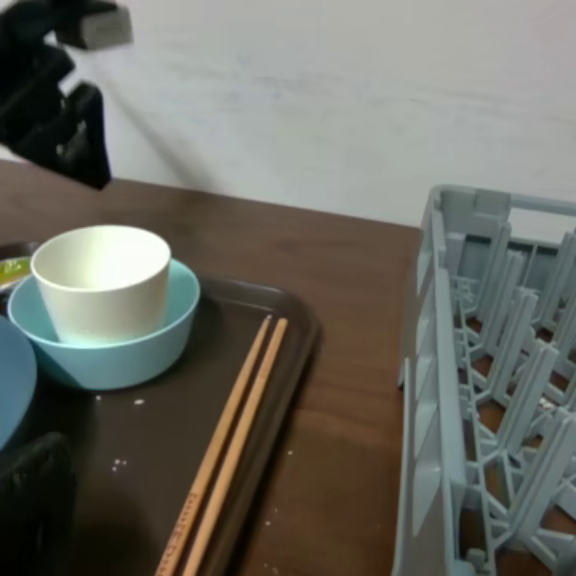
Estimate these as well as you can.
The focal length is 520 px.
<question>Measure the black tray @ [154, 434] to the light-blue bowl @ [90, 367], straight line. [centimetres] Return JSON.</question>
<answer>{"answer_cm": 5.4}</answer>
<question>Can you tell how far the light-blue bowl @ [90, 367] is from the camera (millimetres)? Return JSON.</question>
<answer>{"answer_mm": 300}</answer>
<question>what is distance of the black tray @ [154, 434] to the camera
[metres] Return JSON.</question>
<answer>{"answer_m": 0.305}</answer>
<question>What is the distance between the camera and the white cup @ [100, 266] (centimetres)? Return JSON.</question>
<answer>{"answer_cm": 32.9}</answer>
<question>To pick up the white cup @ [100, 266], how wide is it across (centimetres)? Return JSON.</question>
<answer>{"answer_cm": 6.5}</answer>
